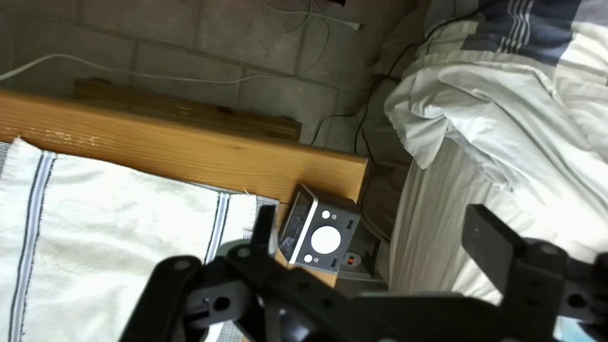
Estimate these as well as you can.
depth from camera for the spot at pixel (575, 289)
The depth of the spot at pixel (575, 289) is 0.112m.

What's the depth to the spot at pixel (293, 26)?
The spot at pixel (293, 26) is at a depth of 1.054m.

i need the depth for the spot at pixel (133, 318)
The spot at pixel (133, 318) has a depth from the camera of 0.086m.

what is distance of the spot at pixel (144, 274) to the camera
The distance between the lens and the spot at pixel (144, 274) is 0.490m.

